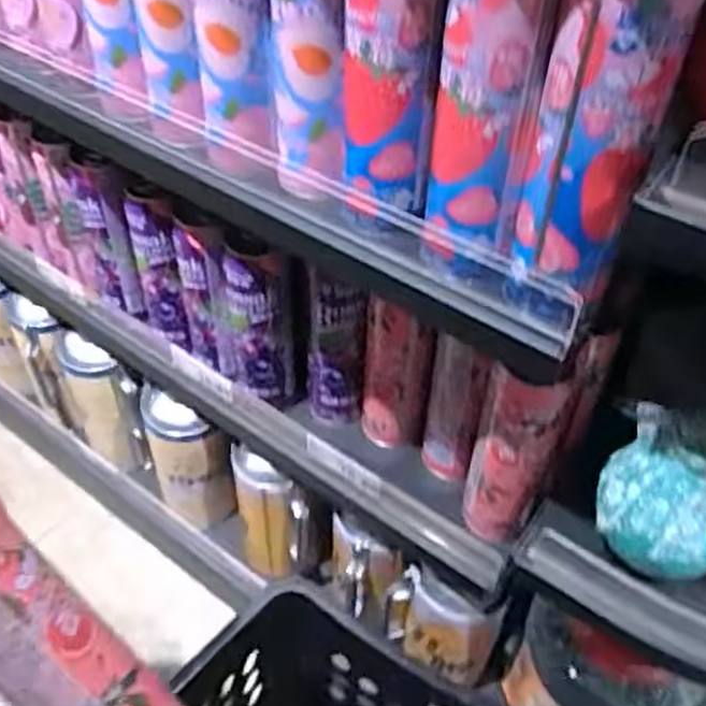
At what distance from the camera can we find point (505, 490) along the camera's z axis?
2.336ft

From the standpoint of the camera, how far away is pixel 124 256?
0.85 metres

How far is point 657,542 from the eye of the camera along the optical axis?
1.933 feet

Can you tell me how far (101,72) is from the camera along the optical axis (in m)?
0.65

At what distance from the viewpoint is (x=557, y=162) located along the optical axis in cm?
42.9

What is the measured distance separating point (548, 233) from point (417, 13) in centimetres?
14.7

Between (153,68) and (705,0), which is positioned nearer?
(705,0)

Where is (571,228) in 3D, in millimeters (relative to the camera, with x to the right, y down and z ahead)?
(126, -73, 453)

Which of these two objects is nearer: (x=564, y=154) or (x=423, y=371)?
(x=564, y=154)

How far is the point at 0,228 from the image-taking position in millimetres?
1042

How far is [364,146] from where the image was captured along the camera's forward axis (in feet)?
1.69

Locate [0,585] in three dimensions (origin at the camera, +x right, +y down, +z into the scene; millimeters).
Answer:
(-189, 124, 419)

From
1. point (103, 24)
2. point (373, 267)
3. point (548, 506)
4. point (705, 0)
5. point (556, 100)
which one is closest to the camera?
point (705, 0)

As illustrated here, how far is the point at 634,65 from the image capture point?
1.216ft

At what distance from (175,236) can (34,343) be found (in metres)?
0.46

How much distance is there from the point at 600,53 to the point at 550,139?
5.9 cm

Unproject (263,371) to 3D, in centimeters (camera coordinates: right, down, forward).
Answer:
(-9.4, 1.8, 81.5)

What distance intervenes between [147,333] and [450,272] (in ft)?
1.63

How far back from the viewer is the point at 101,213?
82.4cm

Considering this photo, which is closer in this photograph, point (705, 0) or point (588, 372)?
point (705, 0)

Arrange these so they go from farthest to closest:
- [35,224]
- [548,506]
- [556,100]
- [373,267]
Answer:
1. [35,224]
2. [548,506]
3. [373,267]
4. [556,100]

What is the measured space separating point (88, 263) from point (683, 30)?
2.429 ft

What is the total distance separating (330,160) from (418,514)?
38.0 cm
